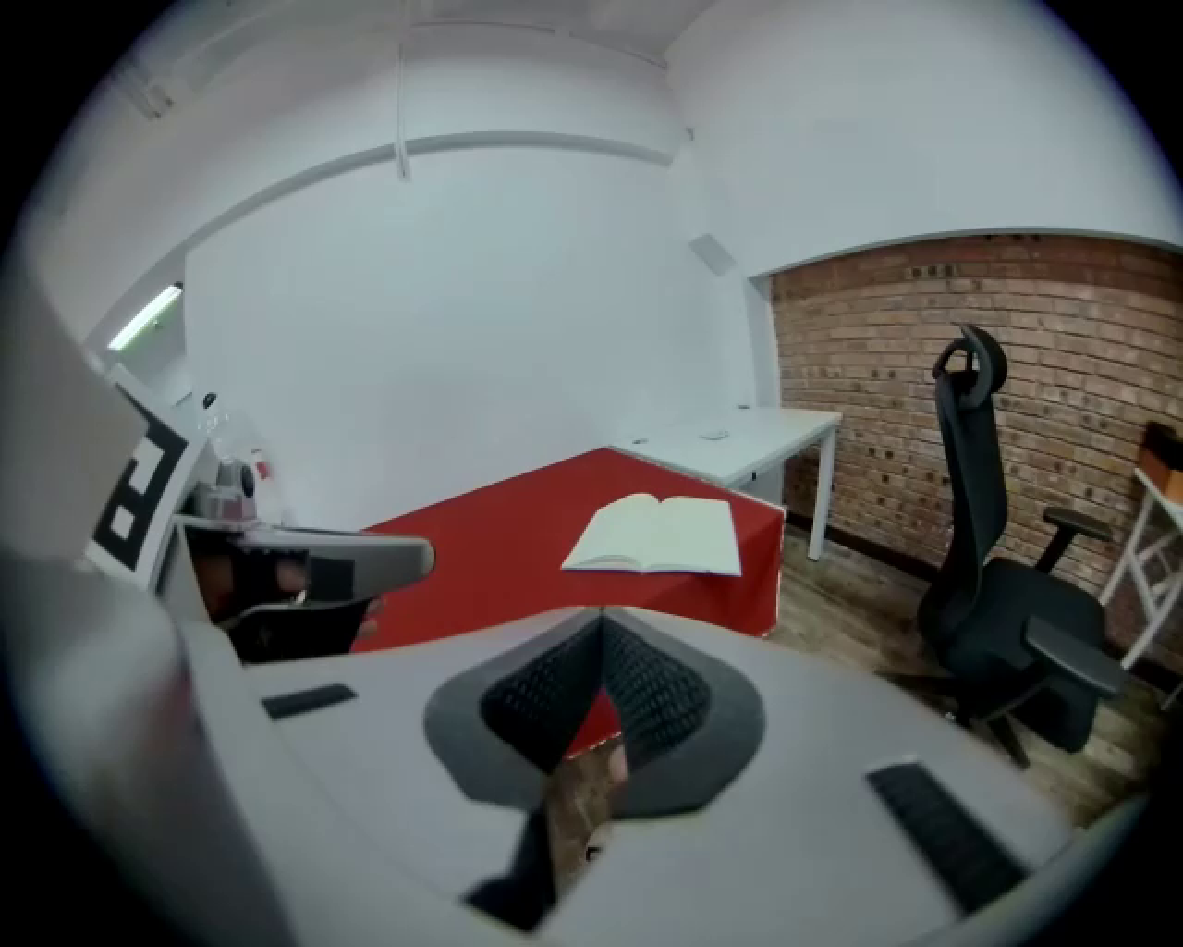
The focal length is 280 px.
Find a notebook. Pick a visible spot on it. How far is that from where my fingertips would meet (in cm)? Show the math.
Where the fingertips would meet: pixel (580, 602), depth ≈ 10.7 cm
Notebook: pixel (662, 531), depth ≈ 49.6 cm
Ahead = object depth − fingertip depth = 49.6 − 10.7 = 38.9 cm
Right of the fingertips ≈ 12.6 cm
Down from the fingertips ≈ 5.7 cm
Total distance = √(ahead² + right² + down²) = √(38.9² + 12.6² + 5.7²) = 41.3 cm
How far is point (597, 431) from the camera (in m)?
1.157
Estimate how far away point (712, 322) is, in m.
1.281
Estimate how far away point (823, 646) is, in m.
0.816
